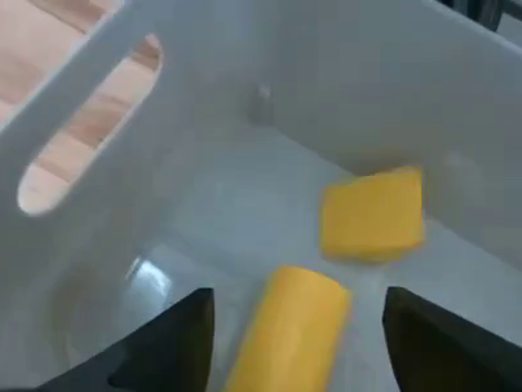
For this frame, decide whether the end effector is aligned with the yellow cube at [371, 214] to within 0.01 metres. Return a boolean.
false

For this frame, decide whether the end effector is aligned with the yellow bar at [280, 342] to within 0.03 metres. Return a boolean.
true

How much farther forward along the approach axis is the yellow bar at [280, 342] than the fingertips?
about 0.5 centimetres

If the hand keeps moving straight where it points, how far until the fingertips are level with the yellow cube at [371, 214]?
about 5.3 centimetres

